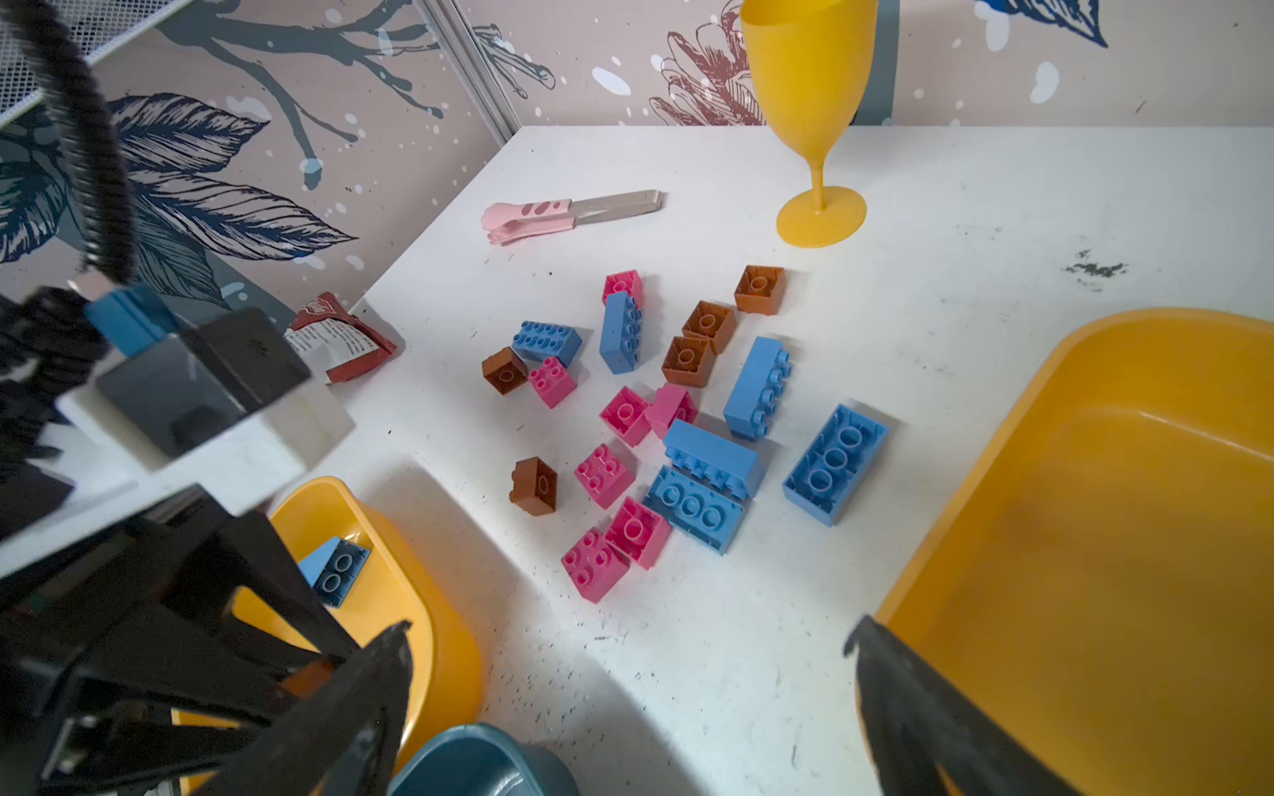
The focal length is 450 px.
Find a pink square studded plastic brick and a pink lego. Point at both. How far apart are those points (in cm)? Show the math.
Pink square studded plastic brick: at (551, 379), depth ≈ 40.2 cm
Pink lego: at (639, 532), depth ≈ 30.3 cm
Gap in the image plane ≈ 12.6 cm
Depth gap = 40.2 - 30.3 = 9.9 cm
Distance = sqrt(gap in the image plane^2 + depth gap^2) = sqrt(12.6^2 + 9.9^2) = 16.0 cm
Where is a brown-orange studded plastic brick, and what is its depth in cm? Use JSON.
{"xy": [533, 495], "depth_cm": 32.8}
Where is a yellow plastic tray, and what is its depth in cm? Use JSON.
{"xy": [1081, 595], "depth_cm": 21.1}
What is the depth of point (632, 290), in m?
0.42
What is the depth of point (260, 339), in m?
0.13
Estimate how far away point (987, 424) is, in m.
0.27
